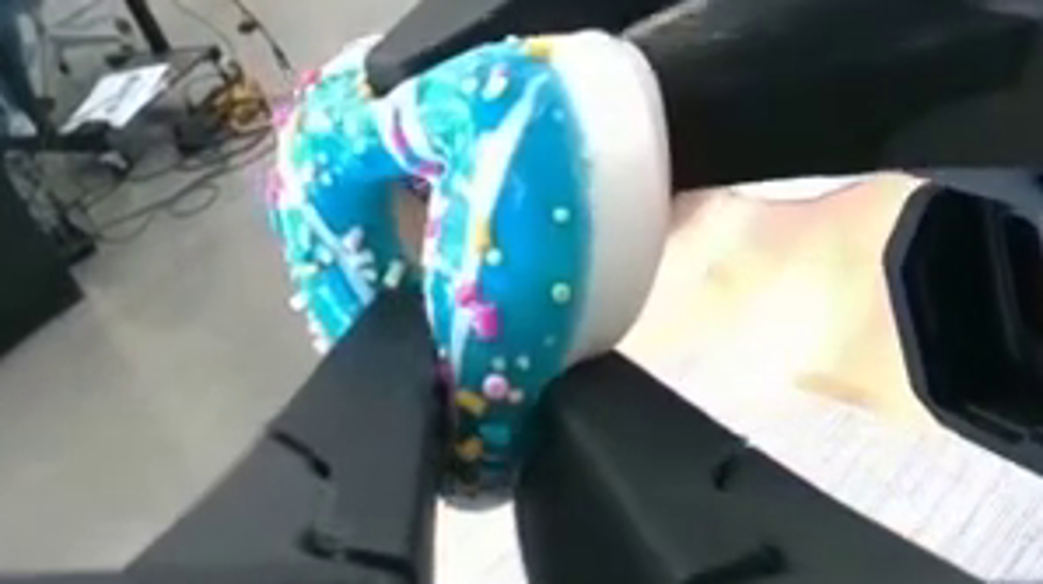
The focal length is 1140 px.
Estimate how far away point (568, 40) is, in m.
0.094
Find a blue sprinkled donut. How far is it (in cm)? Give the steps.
Location: (523, 134)
Opposite edges: (466, 54), (480, 501)
Apparent size = sqrt((480 - 466)**2 + (501 - 54)**2) = 447 px
Physical size ~ 3.7 cm
Depth = focal length * physical size / apparent size = 1140 * 3.7 / 447 = 9.4 cm
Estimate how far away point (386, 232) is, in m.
0.107
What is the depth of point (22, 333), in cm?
288.9
